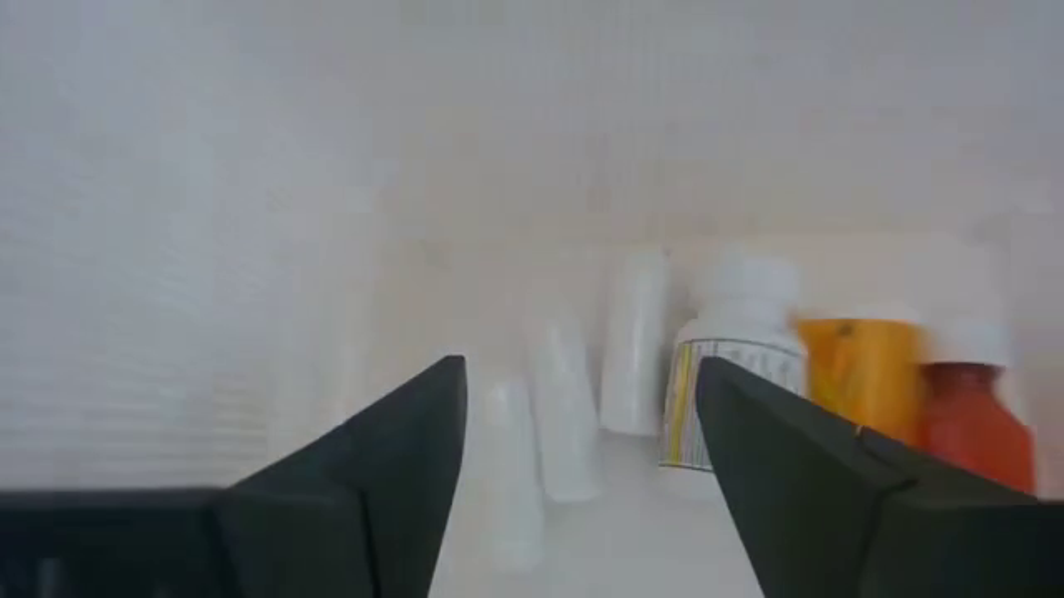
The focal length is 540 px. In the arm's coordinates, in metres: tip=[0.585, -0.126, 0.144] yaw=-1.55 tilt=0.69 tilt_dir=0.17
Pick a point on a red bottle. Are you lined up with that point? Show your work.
Red bottle: at (975, 422)
Spot straight below the gripper: (593, 438)
Offset right in the picture ≈ 0.142 m
Offset up in the picture ≈ 0.002 m
Picture right, in the arm's axes = (cos(yaw), sin(yaw)) = (cos(-1.55), sin(-1.55)) = (0.021, -1.000)
Picture up, in the arm's axes = (-sin(yaw), cos(yaw)) = (1.000, 0.021)
Move = offset right × picture right + offset up × picture up = 0.142 × (0.021, -1.000) + 0.002 × (1.000, 0.021) = (0.005, -0.142) m
Target = tip + move = (0.585, -0.126) + (0.005, -0.142) = (0.590, -0.268) m
Distance to move = √(0.005² + (-0.142)²) = 0.142 m
Lined up (within 0.02 m)? 0.142 ≥ 0.02, so no
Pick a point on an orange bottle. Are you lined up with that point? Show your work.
Orange bottle: at (858, 374)
Spot straight below the gripper: (593, 438)
Offset right in the picture ≈ 0.107 m
Offset up in the picture ≈ 0.022 m
Picture right, in the arm's axes = (cos(yaw), sin(yaw)) = (cos(-1.55), sin(-1.55)) = (0.021, -1.000)
Picture up, in the arm's axes = (-sin(yaw), cos(yaw)) = (1.000, 0.021)
Move = offset right × picture right + offset up × picture up = 0.107 × (0.021, -1.000) + 0.022 × (1.000, 0.021) = (0.024, -0.107) m
Target = tip + move = (0.585, -0.126) + (0.024, -0.107) = (0.609, -0.233) m
Distance to move = √(0.024² + (-0.107)²) = 0.110 m
Lined up (within 0.02 m)? 0.110 ≥ 0.02, so no
